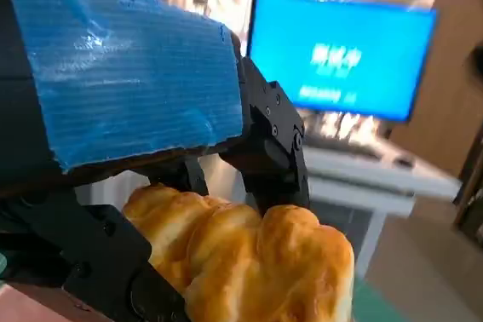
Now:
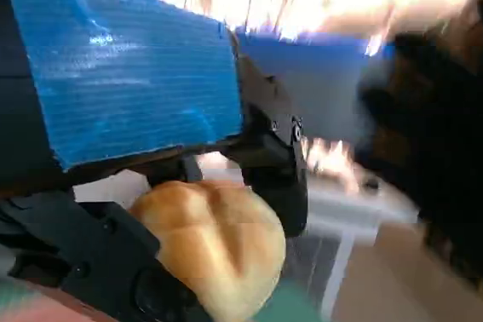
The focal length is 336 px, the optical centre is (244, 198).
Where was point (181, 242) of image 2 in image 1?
moved
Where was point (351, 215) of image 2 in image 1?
[384, 189]
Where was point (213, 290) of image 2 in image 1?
moved
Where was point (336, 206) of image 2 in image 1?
[368, 180]
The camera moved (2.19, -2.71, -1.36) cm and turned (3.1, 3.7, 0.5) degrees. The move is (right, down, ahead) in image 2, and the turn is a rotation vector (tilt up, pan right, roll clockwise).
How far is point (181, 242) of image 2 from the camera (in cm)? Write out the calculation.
Same point in image 1: it moved, so can't triangulate
Depth by eye ≈ 10.9 cm
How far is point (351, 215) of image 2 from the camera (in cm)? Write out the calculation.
Same point in image 1: (384, 189)
Lens distortion: small
Without the rotation = (384, 189) rotated by (-3.1, -3.7, -0.5) degrees = (359, 206)
Shift in y = 206 - 215 = -9 px, too small to triangulate
Depth by eye ≈ 105.4 cm
